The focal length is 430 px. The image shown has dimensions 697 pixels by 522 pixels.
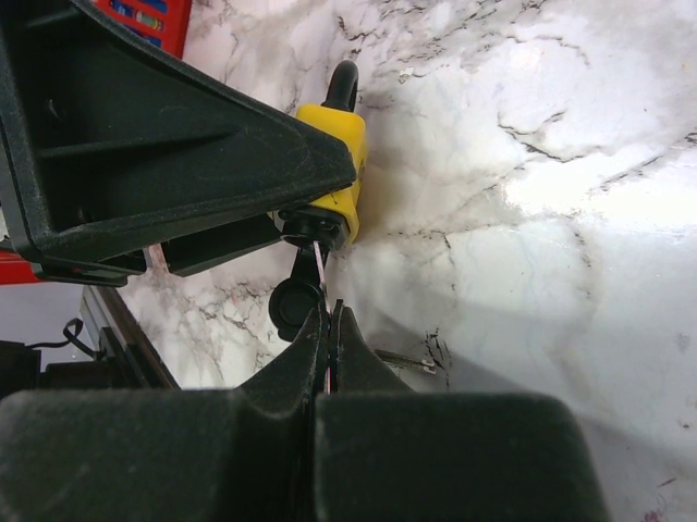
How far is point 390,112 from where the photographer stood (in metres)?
0.17

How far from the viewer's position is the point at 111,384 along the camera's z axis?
0.42m

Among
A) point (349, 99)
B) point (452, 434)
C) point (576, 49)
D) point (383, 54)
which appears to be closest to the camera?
point (452, 434)

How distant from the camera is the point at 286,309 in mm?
162

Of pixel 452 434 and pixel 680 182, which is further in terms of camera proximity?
pixel 680 182

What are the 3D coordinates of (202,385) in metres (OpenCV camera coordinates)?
(-0.101, 0.083, 0.288)

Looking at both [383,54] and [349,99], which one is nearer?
[349,99]

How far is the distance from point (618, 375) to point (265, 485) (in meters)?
0.09

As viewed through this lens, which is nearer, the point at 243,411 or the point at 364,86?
the point at 243,411

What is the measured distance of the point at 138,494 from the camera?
0.03 meters

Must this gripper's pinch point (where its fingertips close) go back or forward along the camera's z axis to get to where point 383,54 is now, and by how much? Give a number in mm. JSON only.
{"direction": "forward", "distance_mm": 24}

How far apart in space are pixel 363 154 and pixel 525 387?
0.09 metres

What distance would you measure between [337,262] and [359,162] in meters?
0.06

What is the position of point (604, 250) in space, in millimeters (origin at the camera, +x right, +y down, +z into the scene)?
(63, -3, 105)

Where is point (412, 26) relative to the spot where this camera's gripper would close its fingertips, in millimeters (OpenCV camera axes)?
(29, -110, 12)

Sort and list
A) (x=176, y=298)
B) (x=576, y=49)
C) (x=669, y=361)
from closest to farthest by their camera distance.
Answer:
1. (x=669, y=361)
2. (x=576, y=49)
3. (x=176, y=298)

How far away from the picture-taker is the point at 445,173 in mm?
144

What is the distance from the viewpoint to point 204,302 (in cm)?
29.5

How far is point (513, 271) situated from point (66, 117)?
131 mm

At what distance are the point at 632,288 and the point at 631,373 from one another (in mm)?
20

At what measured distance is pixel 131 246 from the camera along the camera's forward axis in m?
0.12

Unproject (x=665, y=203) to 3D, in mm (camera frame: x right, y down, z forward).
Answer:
(71, -13, 96)

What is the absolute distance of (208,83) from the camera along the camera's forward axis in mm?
120

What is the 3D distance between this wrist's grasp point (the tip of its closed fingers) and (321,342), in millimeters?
38

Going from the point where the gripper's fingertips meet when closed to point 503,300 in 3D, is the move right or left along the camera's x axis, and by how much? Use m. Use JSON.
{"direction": "right", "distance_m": 0.050}

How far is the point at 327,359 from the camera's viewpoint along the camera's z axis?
0.328 feet

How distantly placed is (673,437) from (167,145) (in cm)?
14.1
